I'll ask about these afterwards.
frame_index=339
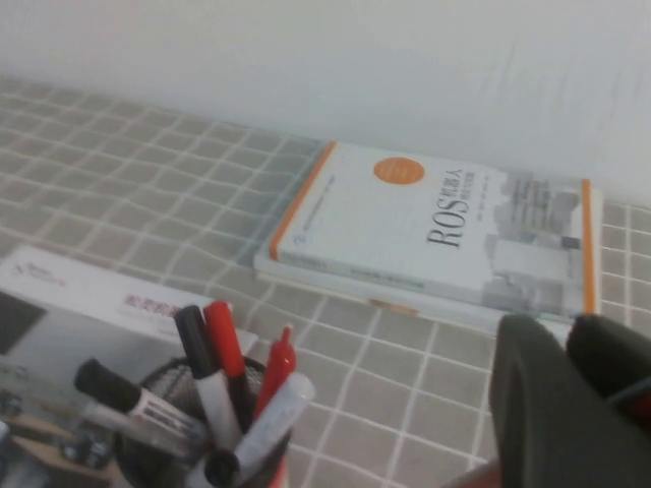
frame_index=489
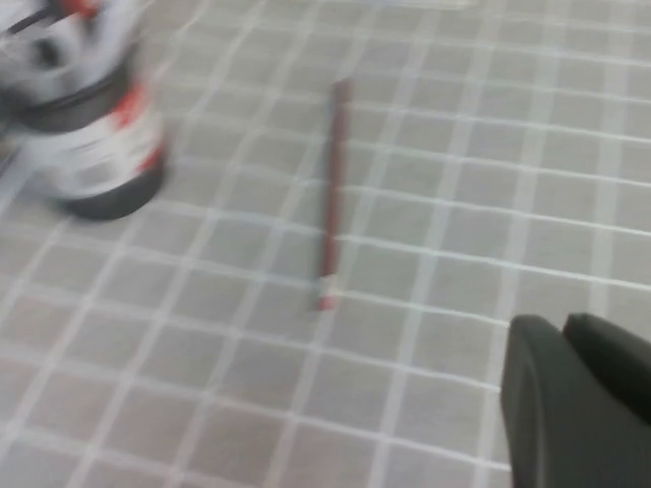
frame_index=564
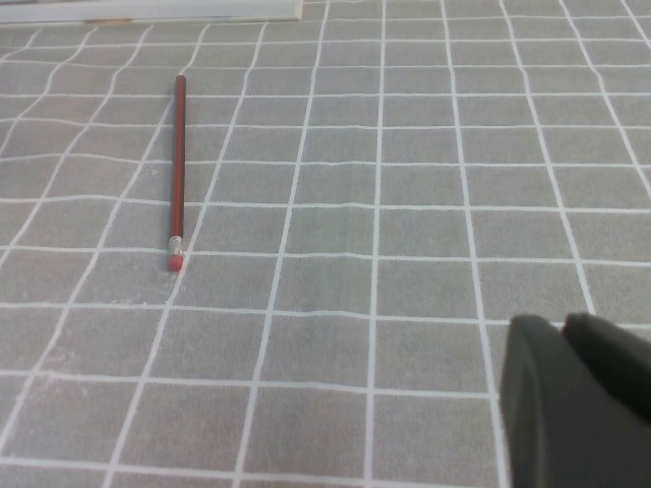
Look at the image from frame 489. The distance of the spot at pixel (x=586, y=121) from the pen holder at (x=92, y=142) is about 31.9 cm.
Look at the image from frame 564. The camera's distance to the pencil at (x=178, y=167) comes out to 36.6 cm.
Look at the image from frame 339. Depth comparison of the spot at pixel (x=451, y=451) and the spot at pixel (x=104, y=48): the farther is the spot at pixel (x=104, y=48).
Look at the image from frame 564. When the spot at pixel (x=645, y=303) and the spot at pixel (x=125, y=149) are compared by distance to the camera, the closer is the spot at pixel (x=645, y=303).
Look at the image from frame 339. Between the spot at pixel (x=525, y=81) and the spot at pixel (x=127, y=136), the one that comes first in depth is the spot at pixel (x=525, y=81).
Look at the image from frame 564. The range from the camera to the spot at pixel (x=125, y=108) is 42.4 cm.
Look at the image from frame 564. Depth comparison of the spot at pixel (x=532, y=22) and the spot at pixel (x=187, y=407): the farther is the spot at pixel (x=532, y=22).
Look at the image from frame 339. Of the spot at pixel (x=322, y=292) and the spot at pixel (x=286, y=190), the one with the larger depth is the spot at pixel (x=286, y=190).
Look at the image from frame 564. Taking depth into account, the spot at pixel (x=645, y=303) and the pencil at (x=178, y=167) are 25.6 cm apart.
